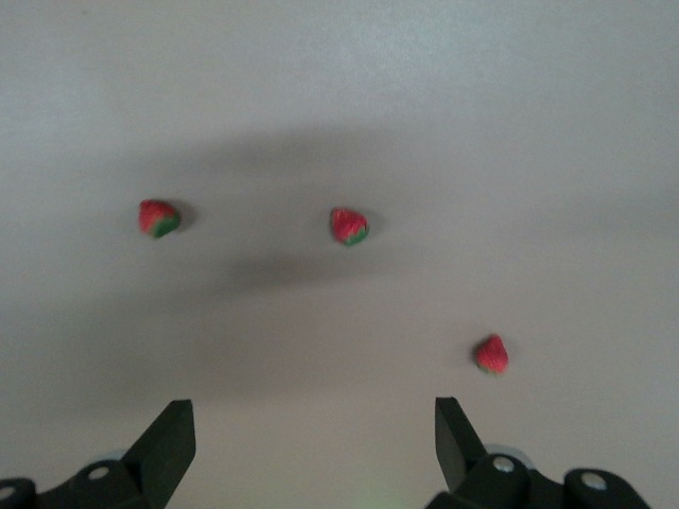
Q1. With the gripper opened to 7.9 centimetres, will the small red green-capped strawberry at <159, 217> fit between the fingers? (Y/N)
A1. Y

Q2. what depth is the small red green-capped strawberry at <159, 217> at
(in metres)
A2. 0.364

